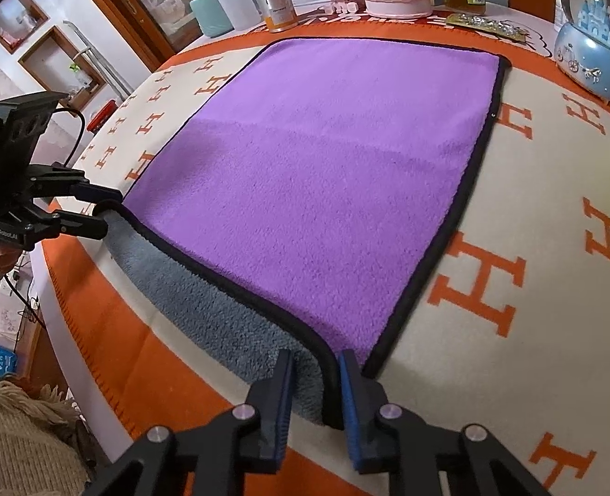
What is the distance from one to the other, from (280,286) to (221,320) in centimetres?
3.8

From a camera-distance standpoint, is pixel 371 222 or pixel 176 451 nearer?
pixel 176 451

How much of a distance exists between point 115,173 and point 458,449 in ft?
1.427

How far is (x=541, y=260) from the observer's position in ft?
0.375

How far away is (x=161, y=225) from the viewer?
0.214m

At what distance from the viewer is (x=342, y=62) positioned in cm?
24.5

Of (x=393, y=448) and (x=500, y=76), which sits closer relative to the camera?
(x=393, y=448)

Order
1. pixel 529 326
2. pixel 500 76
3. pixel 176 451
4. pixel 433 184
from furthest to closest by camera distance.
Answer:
pixel 500 76, pixel 433 184, pixel 529 326, pixel 176 451

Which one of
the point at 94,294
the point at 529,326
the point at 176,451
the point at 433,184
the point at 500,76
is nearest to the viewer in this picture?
the point at 176,451

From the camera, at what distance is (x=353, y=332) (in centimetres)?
12.9

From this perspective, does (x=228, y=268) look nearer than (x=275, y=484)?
No

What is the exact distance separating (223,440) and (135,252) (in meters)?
0.184

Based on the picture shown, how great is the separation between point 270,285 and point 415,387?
9.3 cm

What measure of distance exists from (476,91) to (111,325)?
35.9 centimetres

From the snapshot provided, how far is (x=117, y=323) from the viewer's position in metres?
0.190

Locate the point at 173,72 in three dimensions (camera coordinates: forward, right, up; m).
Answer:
(0.457, -0.271, 0.372)

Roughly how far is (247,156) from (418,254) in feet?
0.490

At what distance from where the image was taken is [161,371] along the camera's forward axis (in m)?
0.157

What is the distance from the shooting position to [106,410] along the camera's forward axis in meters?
0.158

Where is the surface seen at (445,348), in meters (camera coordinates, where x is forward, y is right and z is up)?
(0.115, 0.066, -0.046)

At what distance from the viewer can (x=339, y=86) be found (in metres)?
0.224

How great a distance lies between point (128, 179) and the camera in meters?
0.289

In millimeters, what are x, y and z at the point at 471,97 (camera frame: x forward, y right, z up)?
(174, 129, 125)
